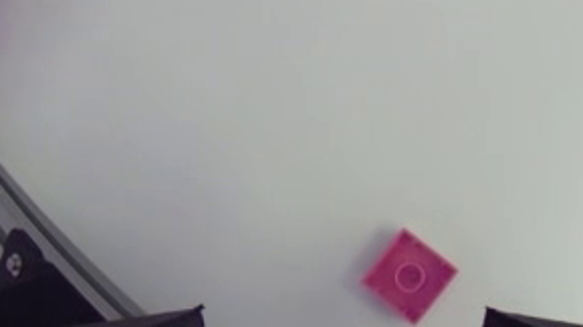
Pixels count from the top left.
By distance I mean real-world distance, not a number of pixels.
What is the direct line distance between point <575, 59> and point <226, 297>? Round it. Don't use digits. Twenty-three centimetres.
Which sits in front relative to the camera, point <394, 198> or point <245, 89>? Point <394, 198>.
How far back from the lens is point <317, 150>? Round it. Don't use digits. Twenty-five centimetres.
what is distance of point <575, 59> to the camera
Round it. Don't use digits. Twenty-one centimetres.
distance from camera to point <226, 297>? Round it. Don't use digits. Twenty-five centimetres.
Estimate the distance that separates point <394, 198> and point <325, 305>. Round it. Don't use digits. Six centimetres.
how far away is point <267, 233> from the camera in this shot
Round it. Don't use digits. Twenty-five centimetres.
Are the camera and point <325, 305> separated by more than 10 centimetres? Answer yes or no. Yes.
